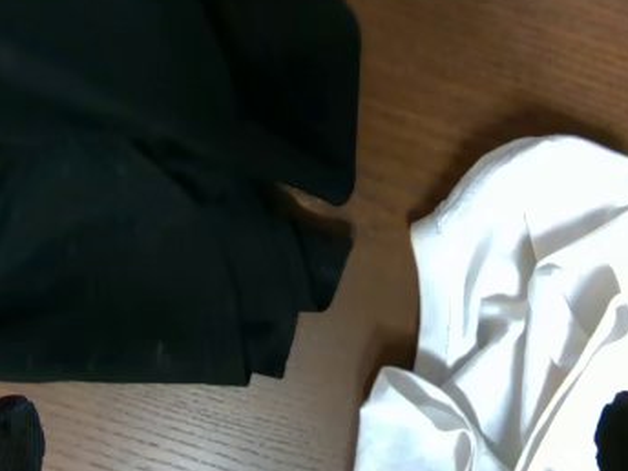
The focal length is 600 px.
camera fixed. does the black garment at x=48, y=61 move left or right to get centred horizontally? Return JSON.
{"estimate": "right"}
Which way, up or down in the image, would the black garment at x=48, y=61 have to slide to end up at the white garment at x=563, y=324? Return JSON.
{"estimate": "down"}
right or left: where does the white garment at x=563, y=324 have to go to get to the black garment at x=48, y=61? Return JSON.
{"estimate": "left"}
